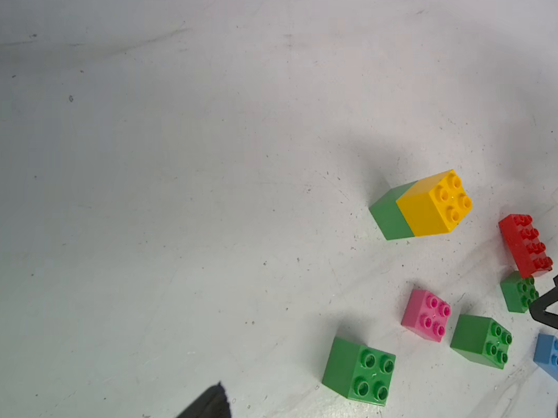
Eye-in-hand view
**Question:** Work out how far pixel (133, 259) is from the camera's viewpoint. (in m)
**Answer:** About 0.233 meters.

**Question:** distance pixel (320, 404) and pixel (133, 259)
(in m)
**Answer:** Estimated: 0.153 meters.

**Question:** How far do you reckon pixel (393, 288) is from pixel (506, 50)? (in m)
**Answer:** Looks like 0.337 meters.

**Question:** Given pixel (148, 124) and pixel (506, 50), return the one closer to the camera.
**Answer:** Pixel (148, 124) is the nearer one.

**Question:** What's the distance between pixel (299, 240) and pixel (148, 124)? (in m)
**Answer:** 0.118 meters

**Question:** How far does the camera sit from pixel (227, 127)? (in m)
**Answer:** Roughly 0.260 meters.

